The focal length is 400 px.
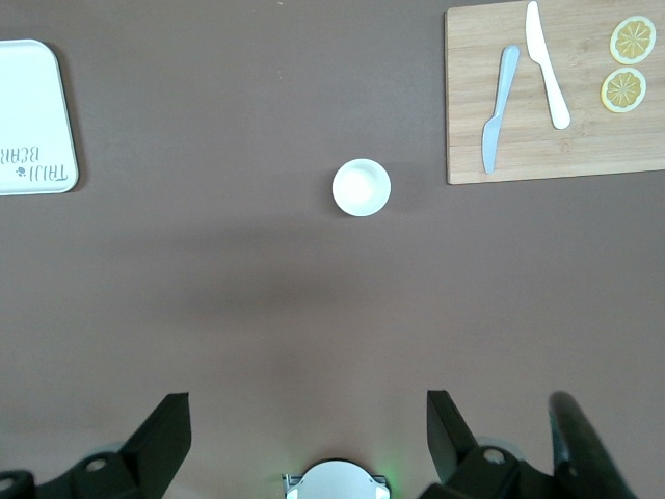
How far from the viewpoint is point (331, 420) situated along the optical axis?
70.0 cm

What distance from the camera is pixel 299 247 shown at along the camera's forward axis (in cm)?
63.7

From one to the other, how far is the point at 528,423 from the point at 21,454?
0.920 meters

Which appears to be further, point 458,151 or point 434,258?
point 434,258

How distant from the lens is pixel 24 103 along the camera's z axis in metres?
0.604

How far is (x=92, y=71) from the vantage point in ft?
1.946

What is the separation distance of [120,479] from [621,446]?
0.854 m

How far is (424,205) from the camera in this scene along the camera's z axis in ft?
2.021

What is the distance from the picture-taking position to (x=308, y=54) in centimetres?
57.7

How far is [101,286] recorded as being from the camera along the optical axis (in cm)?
66.5

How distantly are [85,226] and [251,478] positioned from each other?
0.530m

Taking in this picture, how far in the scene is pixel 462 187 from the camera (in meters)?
0.608

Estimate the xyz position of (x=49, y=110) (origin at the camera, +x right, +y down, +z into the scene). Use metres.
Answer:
(-0.433, -0.213, 0.604)

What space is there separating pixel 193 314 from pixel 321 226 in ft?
0.858

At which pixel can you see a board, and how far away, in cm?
(582, 151), 58.3 cm

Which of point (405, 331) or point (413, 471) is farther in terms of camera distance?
point (413, 471)

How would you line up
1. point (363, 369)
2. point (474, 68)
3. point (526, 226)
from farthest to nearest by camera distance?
point (363, 369), point (526, 226), point (474, 68)

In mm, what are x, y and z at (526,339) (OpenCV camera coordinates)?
(313, 144, 654)
